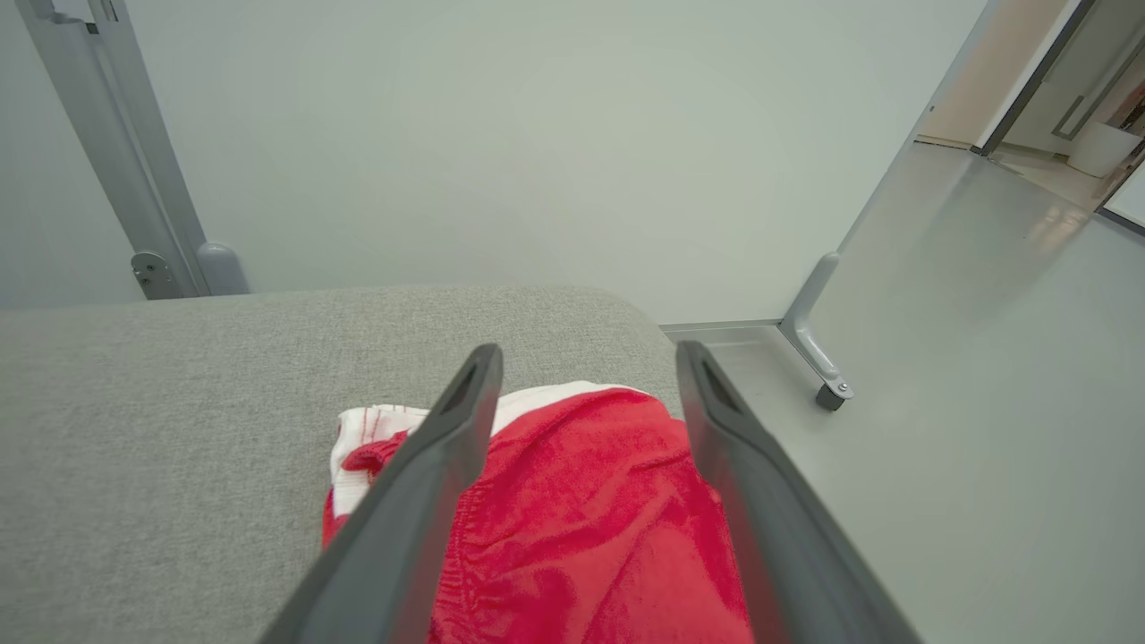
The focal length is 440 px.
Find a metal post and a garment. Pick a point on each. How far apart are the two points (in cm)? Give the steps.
Metal post: at (135, 179), depth ≈ 44.3 cm
Garment: at (581, 511), depth ≈ 17.2 cm
Offset across the image ≈ 51.3 cm
Depth offset = 44.3 - 17.2 = 27.1 cm
Distance = √(offset across the image² + depth offset²) = √(51.3² + 27.1²) = 58.0 cm
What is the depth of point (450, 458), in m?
0.078
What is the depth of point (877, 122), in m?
0.674
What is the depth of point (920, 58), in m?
0.621
